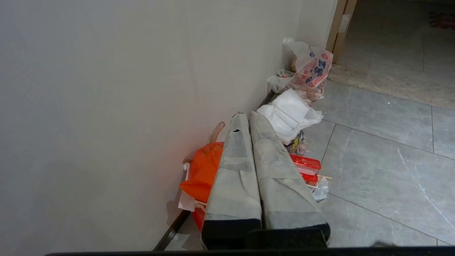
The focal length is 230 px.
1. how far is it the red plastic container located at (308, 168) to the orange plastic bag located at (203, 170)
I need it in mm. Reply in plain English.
About 464 millimetres.
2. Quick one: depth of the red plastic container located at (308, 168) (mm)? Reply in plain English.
That's 883 millimetres.
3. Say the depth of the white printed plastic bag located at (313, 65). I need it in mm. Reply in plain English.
Roughly 1169 millimetres.
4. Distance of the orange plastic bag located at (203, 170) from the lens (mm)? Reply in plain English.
614 millimetres, roughly.
